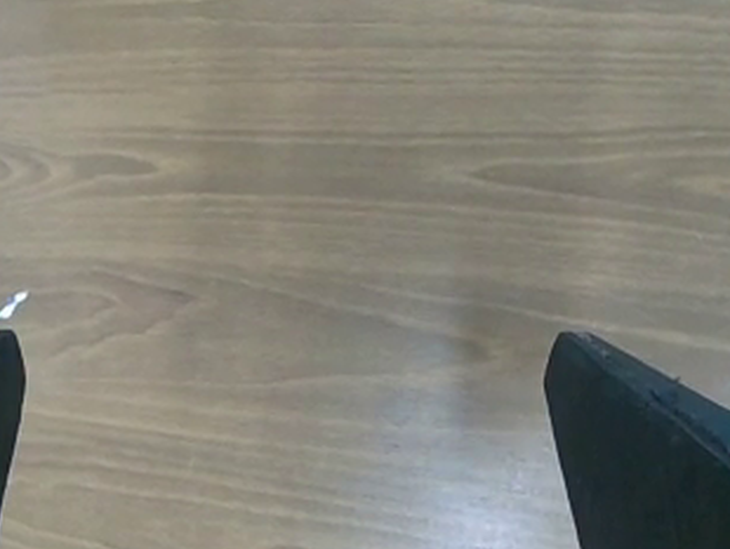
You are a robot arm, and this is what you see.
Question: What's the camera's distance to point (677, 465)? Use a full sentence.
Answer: Relative to the camera, point (677, 465) sits at a depth of 10.7 cm.

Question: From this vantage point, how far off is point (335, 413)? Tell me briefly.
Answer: The distance between the lens and point (335, 413) is 37.7 cm.

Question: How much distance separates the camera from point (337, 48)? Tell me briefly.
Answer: The range from the camera to point (337, 48) is 39.6 cm.

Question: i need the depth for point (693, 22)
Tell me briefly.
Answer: By my estimate, point (693, 22) is 36.2 cm from the camera.

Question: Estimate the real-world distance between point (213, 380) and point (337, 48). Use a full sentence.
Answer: A straight line from point (213, 380) to point (337, 48) would be 15.1 cm long.

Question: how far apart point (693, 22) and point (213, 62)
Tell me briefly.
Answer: Going straight from point (693, 22) to point (213, 62) covers 19.6 cm.

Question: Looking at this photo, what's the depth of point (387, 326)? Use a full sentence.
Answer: From where the picture was taken, point (387, 326) is about 37.7 cm away.

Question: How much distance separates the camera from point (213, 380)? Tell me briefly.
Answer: By my estimate, point (213, 380) is 39.2 cm from the camera.

